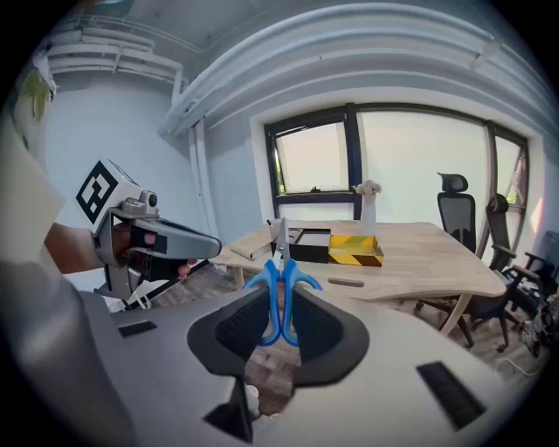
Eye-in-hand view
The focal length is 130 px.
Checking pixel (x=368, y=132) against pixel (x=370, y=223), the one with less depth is pixel (x=370, y=223).
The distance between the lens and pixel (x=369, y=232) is 68.8 cm.
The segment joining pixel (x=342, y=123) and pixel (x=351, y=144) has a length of 31.1 cm.
